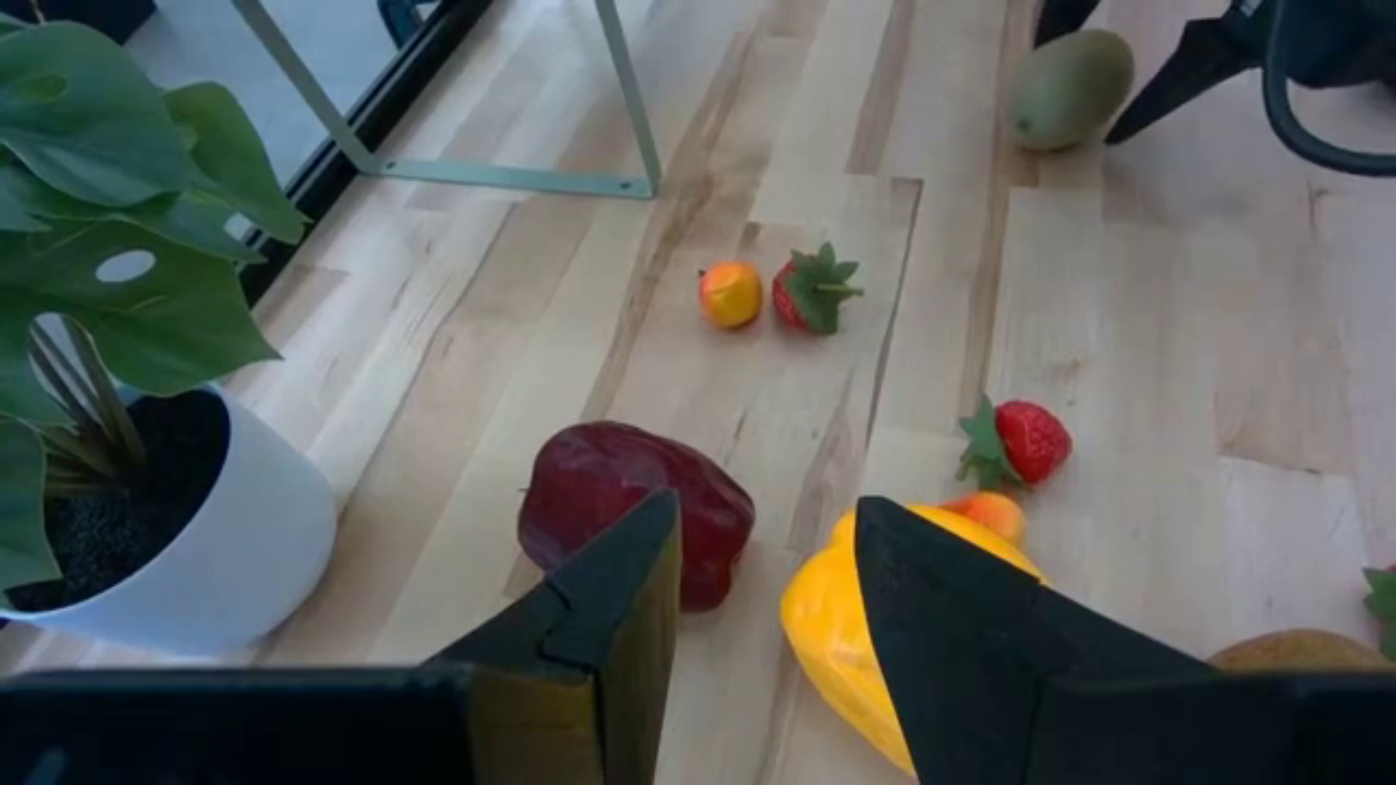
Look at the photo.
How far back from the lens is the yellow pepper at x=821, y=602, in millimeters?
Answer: 209 millimeters
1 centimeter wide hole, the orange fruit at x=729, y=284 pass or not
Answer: no
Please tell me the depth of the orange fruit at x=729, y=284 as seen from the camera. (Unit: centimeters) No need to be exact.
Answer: 33 centimeters
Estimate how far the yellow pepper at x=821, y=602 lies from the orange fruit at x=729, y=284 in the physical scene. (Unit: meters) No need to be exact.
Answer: 0.16 meters
